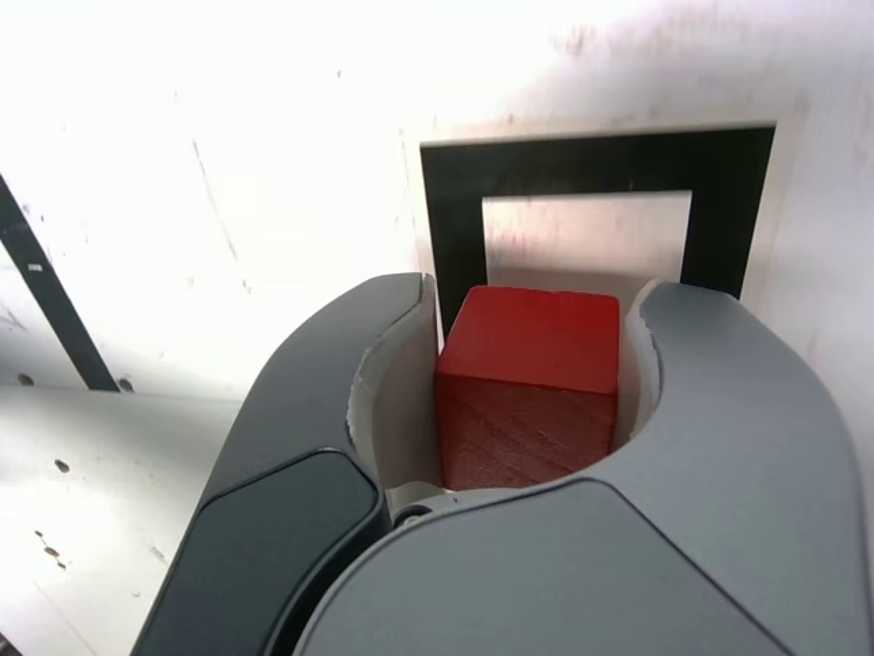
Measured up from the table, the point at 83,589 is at 0.00 metres.
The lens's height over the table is 0.16 metres.
